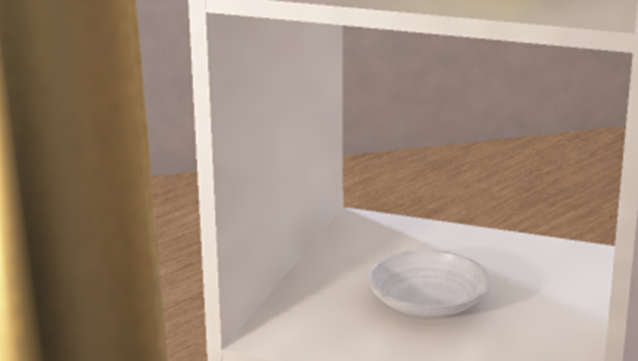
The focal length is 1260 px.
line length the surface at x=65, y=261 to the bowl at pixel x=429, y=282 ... 552 millimetres
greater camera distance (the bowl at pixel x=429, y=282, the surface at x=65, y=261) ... the bowl at pixel x=429, y=282
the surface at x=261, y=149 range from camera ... 857 millimetres
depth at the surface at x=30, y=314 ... 395 millimetres
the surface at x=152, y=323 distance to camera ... 415 millimetres
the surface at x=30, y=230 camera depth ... 382 millimetres
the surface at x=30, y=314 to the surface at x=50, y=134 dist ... 62 millimetres
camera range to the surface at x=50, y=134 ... 370 millimetres
